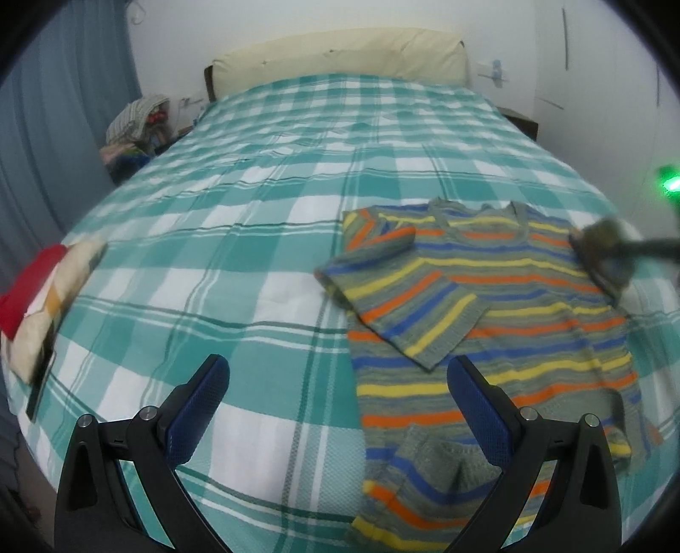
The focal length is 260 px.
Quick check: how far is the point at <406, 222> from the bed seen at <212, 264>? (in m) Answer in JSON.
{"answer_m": 0.262}
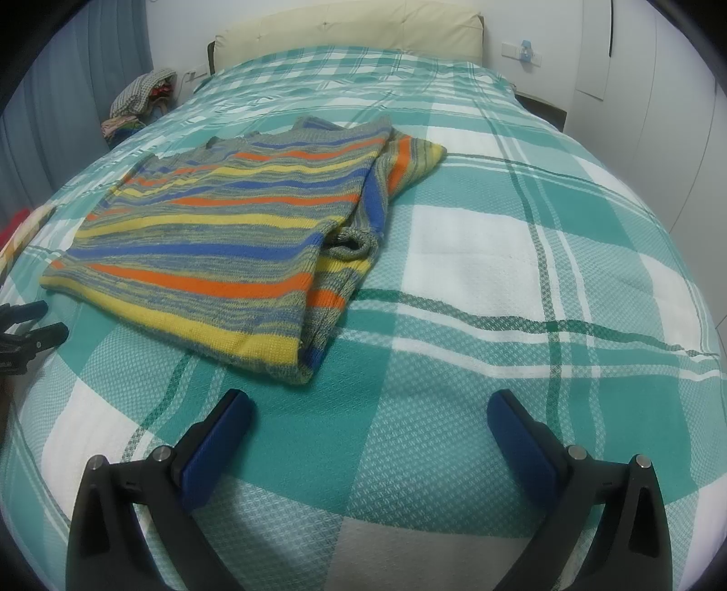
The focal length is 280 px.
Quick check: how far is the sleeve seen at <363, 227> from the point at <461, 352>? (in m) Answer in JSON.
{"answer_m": 0.087}
